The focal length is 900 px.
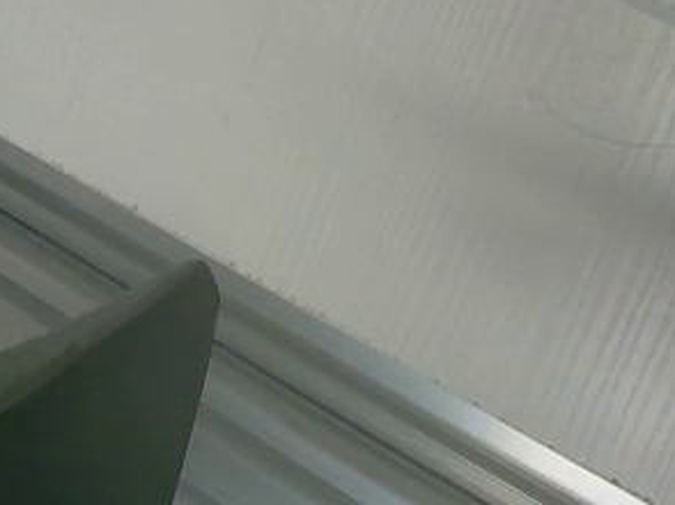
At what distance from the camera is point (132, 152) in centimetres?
33.5

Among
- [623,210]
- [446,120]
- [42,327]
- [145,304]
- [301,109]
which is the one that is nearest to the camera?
[145,304]

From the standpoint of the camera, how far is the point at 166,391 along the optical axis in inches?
5.22

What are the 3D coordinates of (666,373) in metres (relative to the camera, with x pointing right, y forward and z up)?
(0.097, 0.258, -0.035)

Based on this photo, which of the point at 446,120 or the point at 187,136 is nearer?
the point at 446,120

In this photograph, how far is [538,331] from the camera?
0.900 ft

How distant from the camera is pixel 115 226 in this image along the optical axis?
344 millimetres

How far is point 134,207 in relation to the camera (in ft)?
1.110

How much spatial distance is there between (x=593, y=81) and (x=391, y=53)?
66 mm

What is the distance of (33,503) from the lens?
0.321ft

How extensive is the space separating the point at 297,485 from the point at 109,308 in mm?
211

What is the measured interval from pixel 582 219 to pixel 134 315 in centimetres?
17.3

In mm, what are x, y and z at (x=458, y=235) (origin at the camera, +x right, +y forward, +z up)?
(39, 281, 6)

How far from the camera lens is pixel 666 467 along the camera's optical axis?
26.3cm

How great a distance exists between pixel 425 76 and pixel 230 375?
127 millimetres

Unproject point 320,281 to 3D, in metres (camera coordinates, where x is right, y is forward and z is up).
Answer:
(-0.004, 0.307, -0.009)

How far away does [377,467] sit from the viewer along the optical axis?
0.307 metres

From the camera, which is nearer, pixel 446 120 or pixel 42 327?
pixel 446 120

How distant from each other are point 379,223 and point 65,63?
139mm

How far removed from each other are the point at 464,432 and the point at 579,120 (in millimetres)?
107

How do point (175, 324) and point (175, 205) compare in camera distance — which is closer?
point (175, 324)

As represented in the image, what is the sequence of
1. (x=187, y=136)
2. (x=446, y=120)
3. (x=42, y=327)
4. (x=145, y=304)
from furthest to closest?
1. (x=42, y=327)
2. (x=187, y=136)
3. (x=446, y=120)
4. (x=145, y=304)

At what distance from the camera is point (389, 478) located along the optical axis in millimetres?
306
